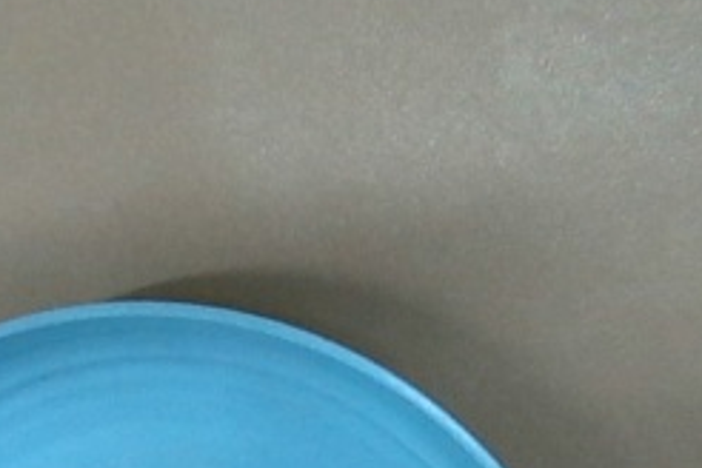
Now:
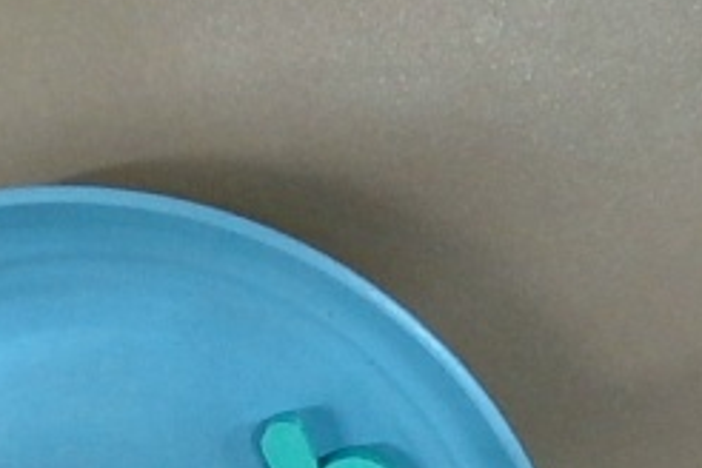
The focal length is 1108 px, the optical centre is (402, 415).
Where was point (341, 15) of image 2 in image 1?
[377, 144]
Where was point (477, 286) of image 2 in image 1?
[503, 381]
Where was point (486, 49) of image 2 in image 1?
[507, 171]
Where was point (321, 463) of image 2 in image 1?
out of view
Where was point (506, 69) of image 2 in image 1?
[525, 188]
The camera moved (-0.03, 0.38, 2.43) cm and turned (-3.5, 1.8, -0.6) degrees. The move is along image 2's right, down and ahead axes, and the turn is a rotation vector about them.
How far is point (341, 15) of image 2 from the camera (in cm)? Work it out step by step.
In image 1: (377, 144)
Lens distortion: small
Corrected for the turn = (377, 144) rotated by (3.5, -1.8, 0.6) degrees = (345, 70)
Shift in y = 70 - 15 = 55 px
Pixels from centre = 70 - 415 = -345 px
Depth = (focal length * move down - pixels from centre * move ahead) / shift = (1108 * 0.38 - (-345) * 2.43) / 55 = (421.04 - (-838.35)) / 55 = 1259.39 / 55 = 22.9 cm
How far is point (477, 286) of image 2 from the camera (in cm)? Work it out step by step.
In image 1: (503, 381)
Lens distortion: small
Corrected for the turn = (503, 381) rotated by (3.5, -1.8, 0.6) degrees = (469, 314)
Shift in y = 314 - 286 = 28 px
Pixels from centre = 314 - 415 = -101 px
Depth = (focal length * move down - pixels from centre * move ahead) / shift = (1108 * 0.38 - (-101) * 2.43) / 28 = (421.04 - (-245.43)) / 28 = 666.47 / 28 = 23.8 cm
